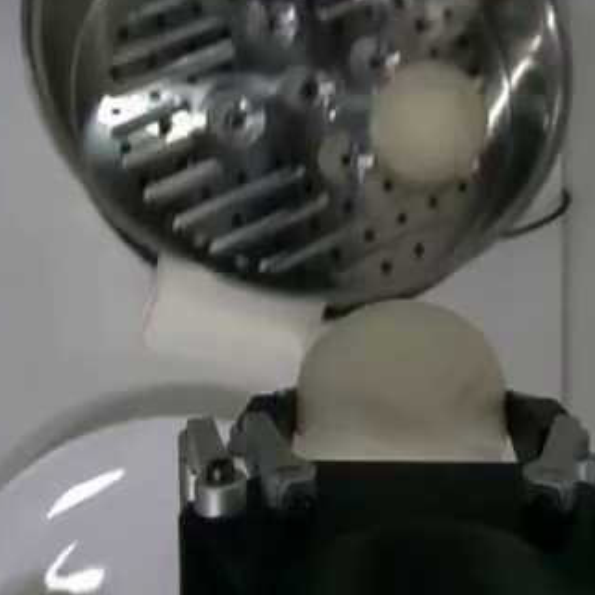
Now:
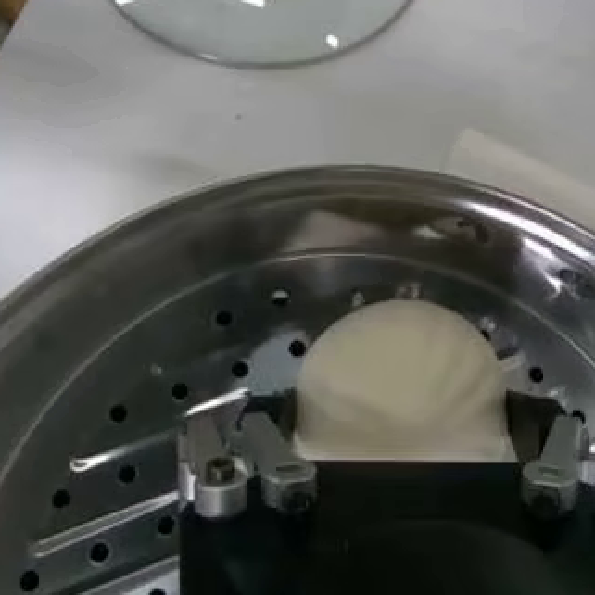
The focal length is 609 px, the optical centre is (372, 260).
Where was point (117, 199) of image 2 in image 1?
out of view
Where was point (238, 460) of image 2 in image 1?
on the gripper
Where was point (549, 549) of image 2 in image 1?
on the gripper
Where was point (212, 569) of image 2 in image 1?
on the gripper
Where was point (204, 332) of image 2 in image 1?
out of view
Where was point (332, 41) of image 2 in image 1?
out of view
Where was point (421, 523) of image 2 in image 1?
on the gripper
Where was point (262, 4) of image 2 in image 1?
out of view
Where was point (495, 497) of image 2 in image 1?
on the gripper
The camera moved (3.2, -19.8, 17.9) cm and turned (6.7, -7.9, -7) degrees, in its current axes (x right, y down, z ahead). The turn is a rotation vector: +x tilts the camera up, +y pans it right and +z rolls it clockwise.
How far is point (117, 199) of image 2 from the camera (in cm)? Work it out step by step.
In image 1: out of view, so can't triangulate
Estimated depth ~ 42.4 cm
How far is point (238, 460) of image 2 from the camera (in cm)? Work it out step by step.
In image 1: it moves with the camera, so can't triangulate
Estimated depth ~ 15.9 cm
